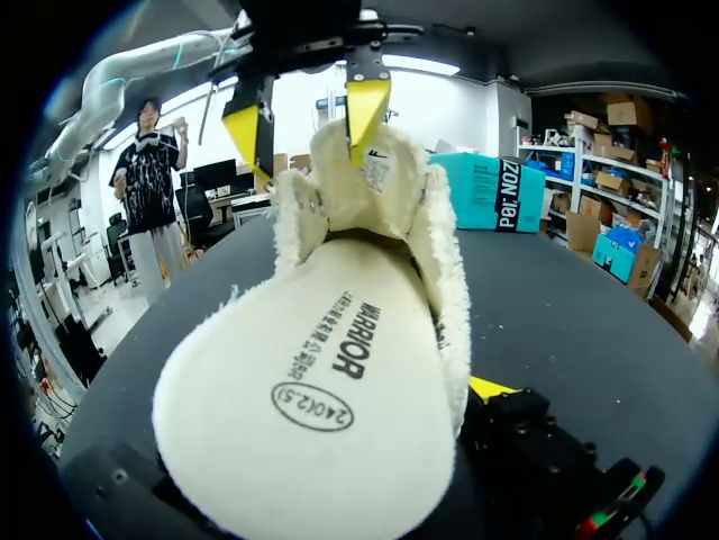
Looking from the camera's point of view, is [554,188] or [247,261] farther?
[554,188]

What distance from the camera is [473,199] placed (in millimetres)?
382

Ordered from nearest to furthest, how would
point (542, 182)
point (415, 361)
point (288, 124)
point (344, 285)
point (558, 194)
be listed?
point (415, 361)
point (344, 285)
point (542, 182)
point (558, 194)
point (288, 124)

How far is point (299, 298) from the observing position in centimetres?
7.7

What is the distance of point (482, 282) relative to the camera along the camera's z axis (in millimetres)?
225

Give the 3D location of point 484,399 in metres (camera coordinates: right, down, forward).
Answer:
(0.040, 0.040, 0.072)

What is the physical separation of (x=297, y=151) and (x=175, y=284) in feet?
10.259

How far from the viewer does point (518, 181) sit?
372mm

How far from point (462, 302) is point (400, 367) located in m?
0.040

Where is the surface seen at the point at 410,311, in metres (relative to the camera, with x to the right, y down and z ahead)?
(0.014, 0.009, 0.088)

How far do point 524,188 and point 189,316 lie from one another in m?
0.570

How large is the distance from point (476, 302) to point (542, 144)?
14.221 ft

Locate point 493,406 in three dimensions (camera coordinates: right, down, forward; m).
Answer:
(0.039, 0.039, 0.063)

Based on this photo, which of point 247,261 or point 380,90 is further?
point 247,261

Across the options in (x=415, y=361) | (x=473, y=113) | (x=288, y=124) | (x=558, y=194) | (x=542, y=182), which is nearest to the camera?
(x=415, y=361)

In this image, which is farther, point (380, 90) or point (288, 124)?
point (288, 124)

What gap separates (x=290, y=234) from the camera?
0.323 feet

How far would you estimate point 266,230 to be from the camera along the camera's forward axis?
1.430ft

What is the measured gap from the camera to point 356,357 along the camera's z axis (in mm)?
63

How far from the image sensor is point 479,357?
0.444 ft

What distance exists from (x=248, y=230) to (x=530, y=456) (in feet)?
1.787

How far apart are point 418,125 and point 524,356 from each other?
377.2cm

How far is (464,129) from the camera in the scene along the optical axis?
3031mm
